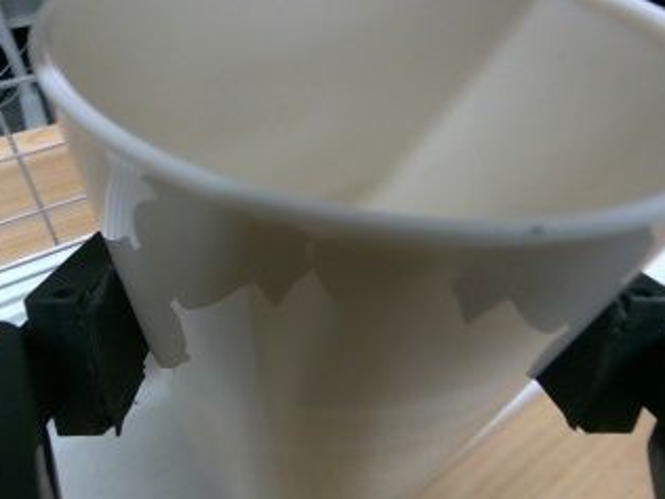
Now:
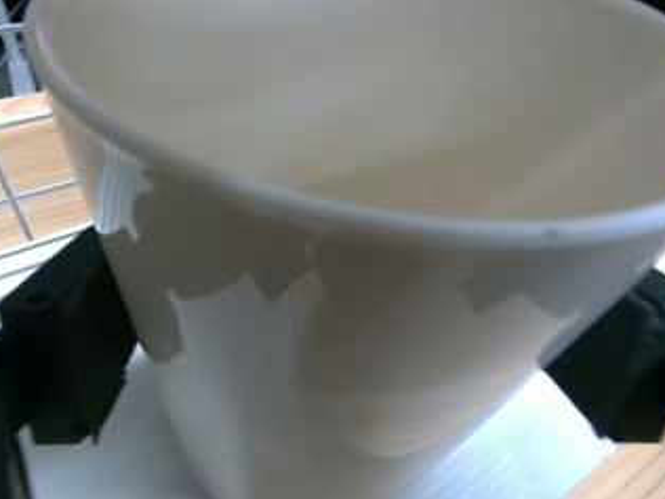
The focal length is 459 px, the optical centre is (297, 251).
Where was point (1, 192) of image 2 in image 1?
[34, 206]
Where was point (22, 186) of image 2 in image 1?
[51, 200]
